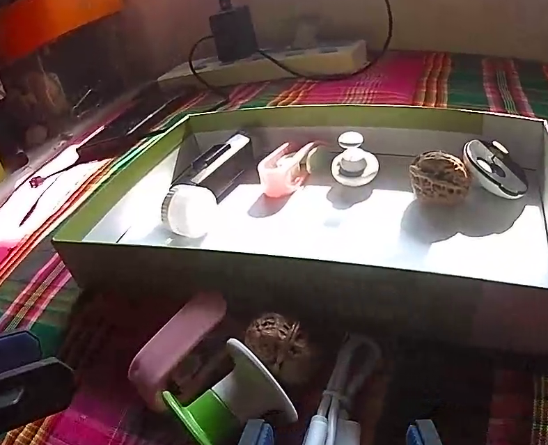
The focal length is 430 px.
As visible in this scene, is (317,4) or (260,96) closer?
(260,96)

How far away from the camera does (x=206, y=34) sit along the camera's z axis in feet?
2.013

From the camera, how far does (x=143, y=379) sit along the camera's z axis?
141 millimetres

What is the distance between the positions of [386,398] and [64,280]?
0.204m

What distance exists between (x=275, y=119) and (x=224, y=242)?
0.103 meters

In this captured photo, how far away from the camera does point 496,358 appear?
13.5 cm

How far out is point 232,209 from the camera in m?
0.252

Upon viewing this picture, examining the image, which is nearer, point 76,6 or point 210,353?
point 210,353

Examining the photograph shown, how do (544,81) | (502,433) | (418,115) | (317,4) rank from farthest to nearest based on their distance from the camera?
1. (317,4)
2. (544,81)
3. (418,115)
4. (502,433)

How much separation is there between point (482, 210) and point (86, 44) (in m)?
0.608

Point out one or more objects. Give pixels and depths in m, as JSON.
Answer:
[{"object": "pink case", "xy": [179, 347], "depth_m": 0.145}]

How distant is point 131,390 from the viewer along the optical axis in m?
0.162

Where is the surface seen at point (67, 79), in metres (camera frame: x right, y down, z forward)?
(-0.307, -0.226, 0.562)

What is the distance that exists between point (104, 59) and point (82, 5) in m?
0.117

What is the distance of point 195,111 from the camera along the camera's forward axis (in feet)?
1.473

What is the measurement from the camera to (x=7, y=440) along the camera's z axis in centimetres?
15.3

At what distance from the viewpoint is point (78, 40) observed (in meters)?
0.557

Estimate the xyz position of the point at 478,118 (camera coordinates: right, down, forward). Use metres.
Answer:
(0.116, -0.067, 0.229)
